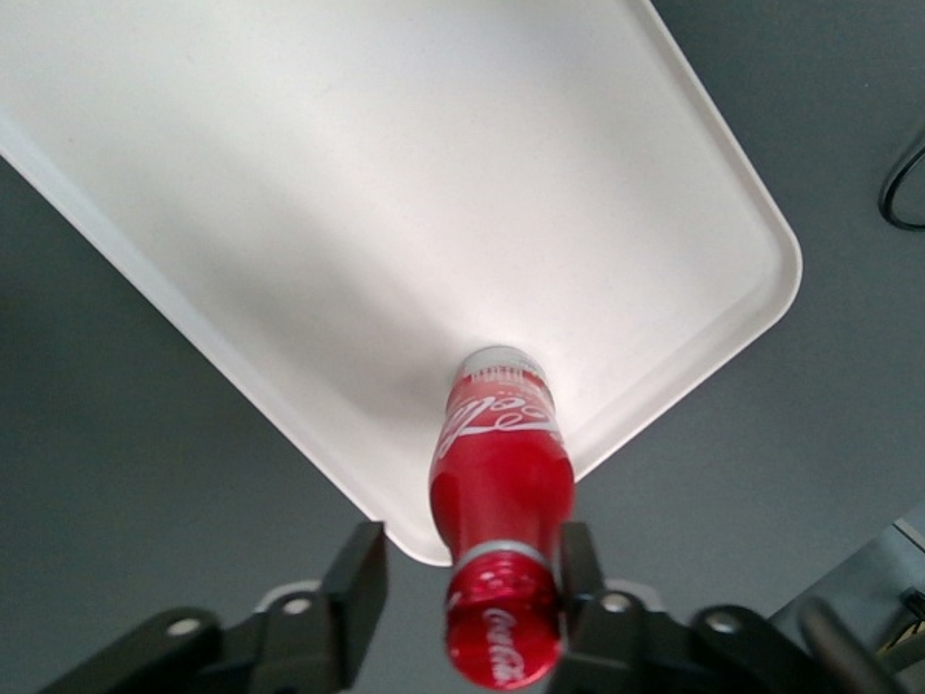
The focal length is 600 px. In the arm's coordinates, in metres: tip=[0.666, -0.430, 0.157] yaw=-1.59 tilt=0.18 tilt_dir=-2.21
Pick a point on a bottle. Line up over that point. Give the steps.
Bottle: at (502, 470)
Spot straight below the gripper: (463, 551)
Offset right in the picture ≈ 0.013 m
Offset up in the picture ≈ 0.014 m
Picture right, in the arm's axes = (cos(yaw), sin(yaw)) = (cos(-1.59), sin(-1.59)) = (-0.019, -1.000)
Picture up, in the arm's axes = (-sin(yaw), cos(yaw)) = (1.000, -0.019)
Move = offset right × picture right + offset up × picture up = 0.013 × (-0.019, -1.000) + 0.014 × (1.000, -0.019) = (0.014, -0.013) m
Target = tip + move = (0.666, -0.430) + (0.014, -0.013) = (0.680, -0.443) m
Distance to move = √(0.014² + (-0.013)²) = 0.019 m
Lined up before the move (within 0.02 m)? 0.019 < 0.02, so yes
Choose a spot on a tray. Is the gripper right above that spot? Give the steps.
Tray: at (362, 180)
Spot straight below the gripper: (463, 551)
Offset right in the picture ≈ -0.031 m
Offset up in the picture ≈ 0.101 m
Picture right, in the arm's axes = (cos(yaw), sin(yaw)) = (cos(-1.59), sin(-1.59)) = (-0.019, -1.000)
Picture up, in the arm's axes = (-sin(yaw), cos(yaw)) = (1.000, -0.019)
Move = offset right × picture right + offset up × picture up = -0.031 × (-0.019, -1.000) + 0.101 × (1.000, -0.019) = (0.102, 0.029) m
Target = tip + move = (0.666, -0.430) + (0.102, 0.029) = (0.768, -0.401) m
Distance to move = √(0.102² + 0.029²) = 0.106 m
Lined up (within 0.02 m)? 0.106 ≥ 0.02, so no
